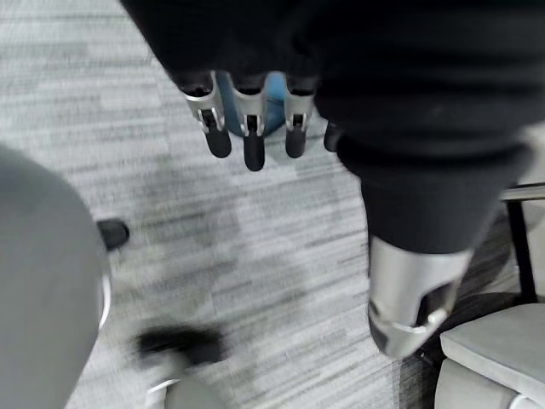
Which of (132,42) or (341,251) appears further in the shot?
(341,251)

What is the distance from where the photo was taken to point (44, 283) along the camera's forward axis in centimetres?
13.8

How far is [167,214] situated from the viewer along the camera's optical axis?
0.541m

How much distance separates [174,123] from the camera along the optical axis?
0.547 meters

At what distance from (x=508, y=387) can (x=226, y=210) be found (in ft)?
2.162

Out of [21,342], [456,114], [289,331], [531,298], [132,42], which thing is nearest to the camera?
[456,114]

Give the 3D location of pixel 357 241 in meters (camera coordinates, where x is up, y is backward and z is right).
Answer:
(-0.083, -0.723, 0.215)

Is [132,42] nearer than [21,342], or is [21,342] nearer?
[21,342]

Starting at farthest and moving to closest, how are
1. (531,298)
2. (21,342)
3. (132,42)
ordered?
(531,298)
(132,42)
(21,342)

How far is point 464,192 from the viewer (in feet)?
0.161

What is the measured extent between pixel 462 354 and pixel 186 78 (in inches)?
29.38

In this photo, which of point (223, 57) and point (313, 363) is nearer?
point (223, 57)

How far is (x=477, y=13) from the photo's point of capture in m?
0.038

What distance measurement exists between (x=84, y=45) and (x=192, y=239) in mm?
428

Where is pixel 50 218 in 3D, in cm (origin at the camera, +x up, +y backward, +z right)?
(-0.4, -14.9, -13.4)

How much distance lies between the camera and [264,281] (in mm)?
619

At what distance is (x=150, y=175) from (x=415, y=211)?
56.5 cm

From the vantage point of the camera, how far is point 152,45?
68 mm

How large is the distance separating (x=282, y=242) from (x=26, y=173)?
522 mm

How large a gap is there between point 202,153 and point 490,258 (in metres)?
1.009

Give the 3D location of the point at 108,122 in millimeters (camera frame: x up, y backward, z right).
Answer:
(176, -504, -339)

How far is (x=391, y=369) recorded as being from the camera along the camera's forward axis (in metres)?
0.758

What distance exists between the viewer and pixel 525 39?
0.124 ft
